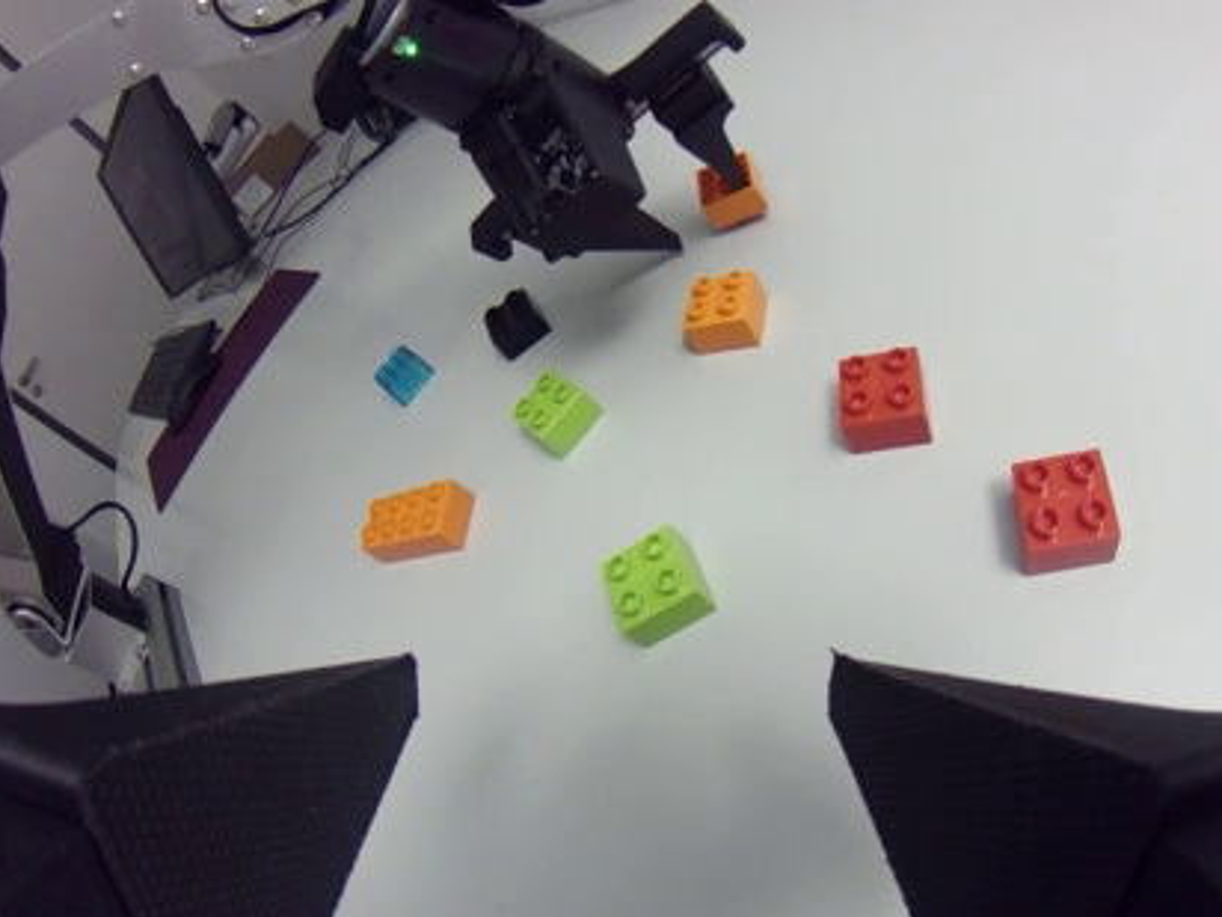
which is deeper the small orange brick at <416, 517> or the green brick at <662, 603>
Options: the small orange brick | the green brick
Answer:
the small orange brick
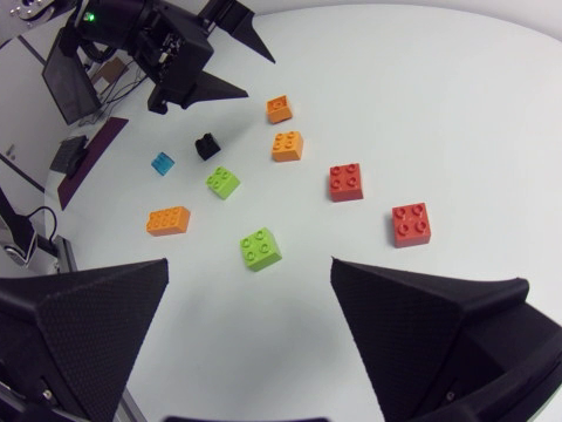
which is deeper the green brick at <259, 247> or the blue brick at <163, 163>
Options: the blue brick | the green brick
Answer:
the blue brick
